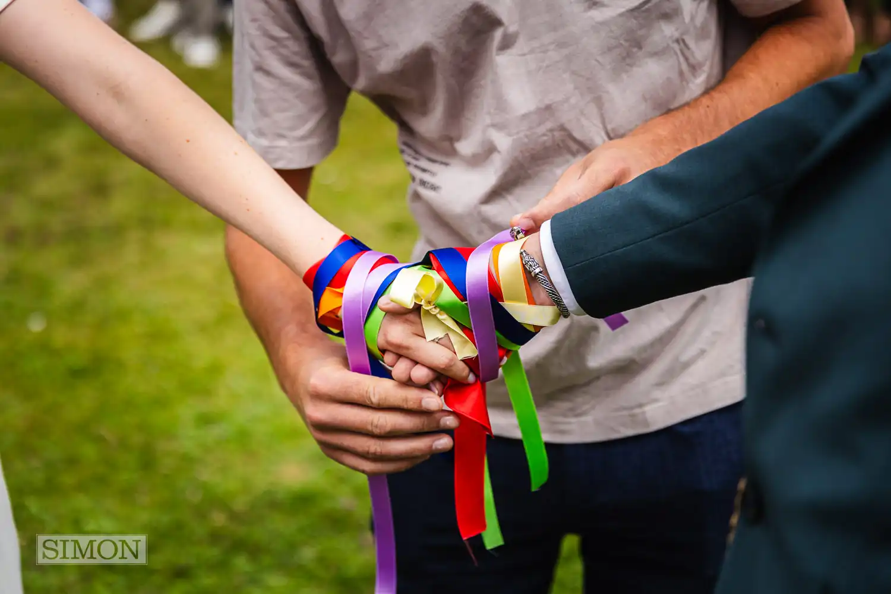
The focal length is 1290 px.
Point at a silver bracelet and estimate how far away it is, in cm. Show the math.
Location: (543, 281)
Opposite edges: (520, 249), (568, 316)
Apparent span = √((568 − 520)² + (316 − 249)²) = 82 px
Actual span ≈ 6.9 cm
Depth = focal length × actual span ÷ apparent span = 1290 × 6.9 ÷ 82 = 108.5 cm
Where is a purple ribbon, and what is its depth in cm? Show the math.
Location: (484, 306)
Opposite edges: (482, 244), (486, 381)
Apparent span = √((486 − 482)² + (381 − 244)²) = 137 px
Actual span ≈ 12.1 cm
Depth = focal length × actual span ÷ apparent span = 1290 × 12.1 ÷ 137 = 113.9 cm
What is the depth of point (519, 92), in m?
1.170
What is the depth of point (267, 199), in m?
1.217
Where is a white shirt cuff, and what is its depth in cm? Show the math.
Location: (557, 270)
Opposite edges: (542, 226), (575, 314)
Apparent span = √((575 − 542)² + (314 − 226)²) = 94 px
Actual span ≈ 7.8 cm
Depth = focal length × actual span ÷ apparent span = 1290 × 7.8 ÷ 94 = 107.0 cm
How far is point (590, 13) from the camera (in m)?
1.137
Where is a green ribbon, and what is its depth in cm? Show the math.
Location: (518, 404)
Opposite edges: (419, 265), (534, 490)
Apparent span = √((534 − 419)² + (490 − 265)²) = 253 px
Actual span ≈ 23.2 cm
Depth = focal length × actual span ÷ apparent span = 1290 × 23.2 ÷ 253 = 118.3 cm
